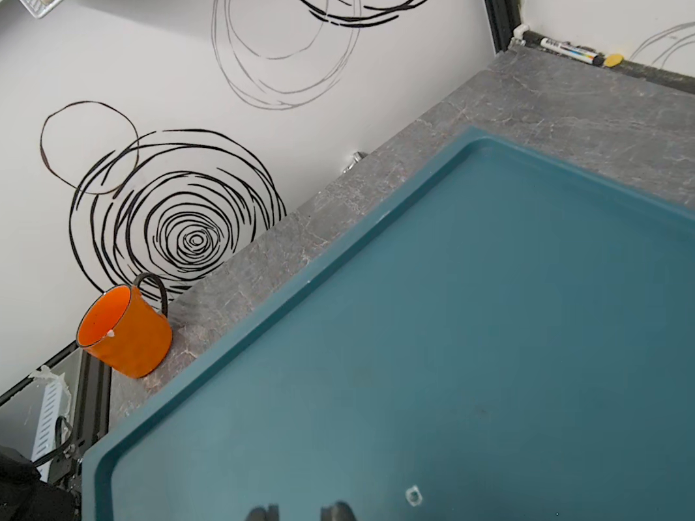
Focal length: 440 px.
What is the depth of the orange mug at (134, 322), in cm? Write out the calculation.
Physical size ~ 11.1 cm
Edges: (100, 297), (169, 349)
Size in pixels = sqrt((169 - 100)**2 + (349 - 297)**2) = 86 px
Depth = focal length * physical size / size in pixels = 440 * 11.1 / 86 = 56.8 cm
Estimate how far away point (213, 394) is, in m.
0.16
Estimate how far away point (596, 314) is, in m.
0.12
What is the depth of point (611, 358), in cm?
11.4
